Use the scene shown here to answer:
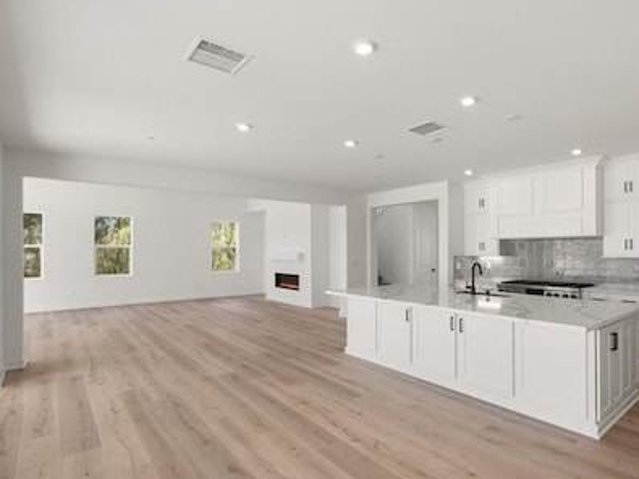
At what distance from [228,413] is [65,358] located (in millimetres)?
3075

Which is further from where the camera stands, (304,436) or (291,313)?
(291,313)

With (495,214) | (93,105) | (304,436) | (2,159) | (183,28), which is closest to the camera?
(183,28)

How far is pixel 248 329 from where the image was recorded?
6754mm

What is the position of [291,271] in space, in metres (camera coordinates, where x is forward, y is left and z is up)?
(9.97, 0.63, -0.81)

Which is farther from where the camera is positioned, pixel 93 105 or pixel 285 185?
pixel 285 185

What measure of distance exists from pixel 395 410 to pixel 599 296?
10.9 ft

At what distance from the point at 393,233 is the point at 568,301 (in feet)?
23.5

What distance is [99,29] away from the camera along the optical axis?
2315mm

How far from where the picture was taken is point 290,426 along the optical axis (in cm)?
298

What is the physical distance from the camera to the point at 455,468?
2301mm

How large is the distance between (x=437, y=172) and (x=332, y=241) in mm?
3558

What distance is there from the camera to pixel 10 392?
3.97 m

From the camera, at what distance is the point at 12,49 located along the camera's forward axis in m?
2.58

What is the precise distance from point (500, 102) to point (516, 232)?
3.11 m

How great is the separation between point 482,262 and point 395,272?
12.7ft

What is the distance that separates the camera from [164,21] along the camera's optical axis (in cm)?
221

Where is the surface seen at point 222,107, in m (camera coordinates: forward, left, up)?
(3.49, 0.81, 1.12)

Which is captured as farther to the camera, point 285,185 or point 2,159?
point 285,185

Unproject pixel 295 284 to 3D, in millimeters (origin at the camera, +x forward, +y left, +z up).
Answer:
(9807, 539, -1120)

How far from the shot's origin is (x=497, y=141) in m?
4.38

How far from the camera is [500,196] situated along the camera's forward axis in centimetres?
597

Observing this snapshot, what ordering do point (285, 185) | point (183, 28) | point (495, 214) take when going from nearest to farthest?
point (183, 28) → point (495, 214) → point (285, 185)
